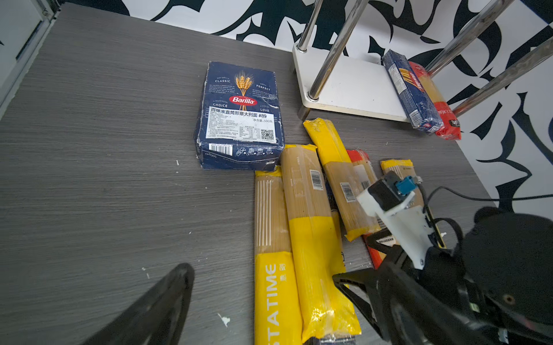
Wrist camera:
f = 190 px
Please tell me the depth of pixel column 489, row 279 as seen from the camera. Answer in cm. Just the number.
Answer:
12.1
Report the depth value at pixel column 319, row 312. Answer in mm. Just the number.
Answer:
260
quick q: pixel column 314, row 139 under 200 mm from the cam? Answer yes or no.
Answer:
no
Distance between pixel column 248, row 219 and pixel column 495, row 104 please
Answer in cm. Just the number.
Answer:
84.6
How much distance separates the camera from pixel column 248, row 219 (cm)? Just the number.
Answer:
34.1
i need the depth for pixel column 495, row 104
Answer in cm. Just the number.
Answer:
62.5
